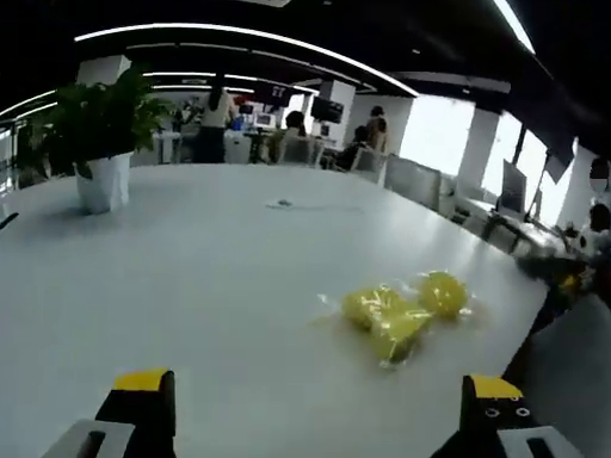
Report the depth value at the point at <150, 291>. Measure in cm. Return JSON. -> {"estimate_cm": 25.9}
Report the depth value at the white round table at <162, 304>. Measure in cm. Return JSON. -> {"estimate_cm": 24.6}
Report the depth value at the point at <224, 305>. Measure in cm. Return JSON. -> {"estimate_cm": 27.0}
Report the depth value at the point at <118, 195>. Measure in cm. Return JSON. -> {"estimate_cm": 47.5}
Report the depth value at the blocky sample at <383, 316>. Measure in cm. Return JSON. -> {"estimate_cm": 25.2}
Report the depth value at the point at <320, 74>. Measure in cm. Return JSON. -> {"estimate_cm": 509.6}
